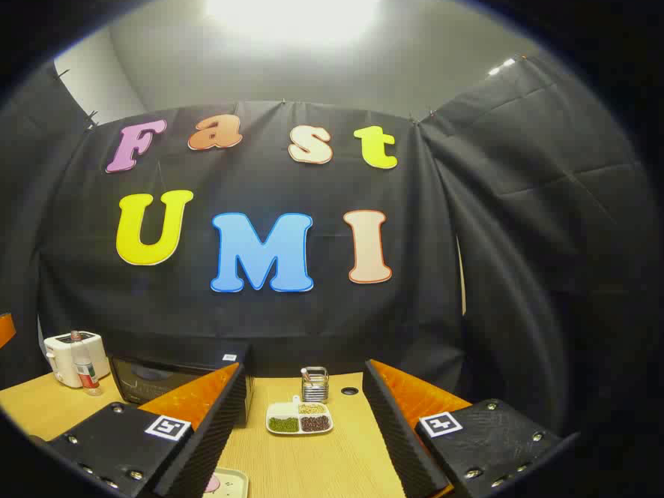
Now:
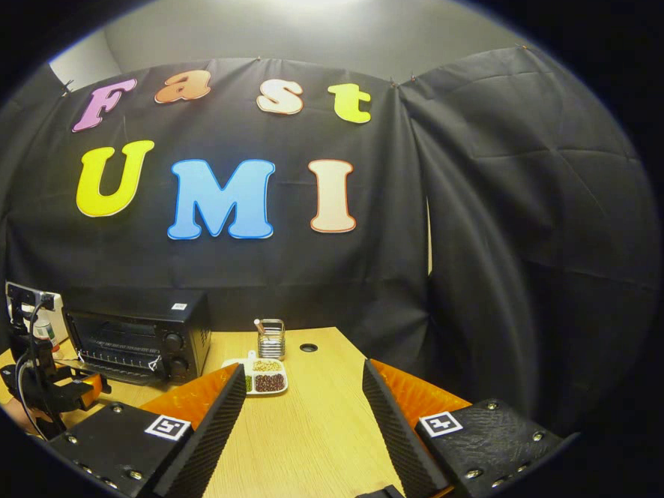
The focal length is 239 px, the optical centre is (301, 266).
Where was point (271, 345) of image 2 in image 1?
[315, 390]
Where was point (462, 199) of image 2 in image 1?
[489, 237]
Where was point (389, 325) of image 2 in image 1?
[426, 365]
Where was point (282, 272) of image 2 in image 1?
[324, 322]
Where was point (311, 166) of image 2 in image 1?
[346, 217]
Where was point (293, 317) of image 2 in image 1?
[335, 364]
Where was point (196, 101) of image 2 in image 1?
[230, 149]
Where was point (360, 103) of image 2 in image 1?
[386, 146]
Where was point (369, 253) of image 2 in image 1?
[405, 300]
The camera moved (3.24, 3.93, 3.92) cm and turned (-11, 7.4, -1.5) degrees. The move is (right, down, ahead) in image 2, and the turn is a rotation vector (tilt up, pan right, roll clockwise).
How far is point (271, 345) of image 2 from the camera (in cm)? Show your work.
Same point in image 1: (315, 390)
Lens distortion: too large to triangulate
Depth ≈ 60.8 cm
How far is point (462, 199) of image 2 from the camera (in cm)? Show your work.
Same point in image 1: (489, 237)
Lens distortion: too large to triangulate
Depth ≈ 73.6 cm
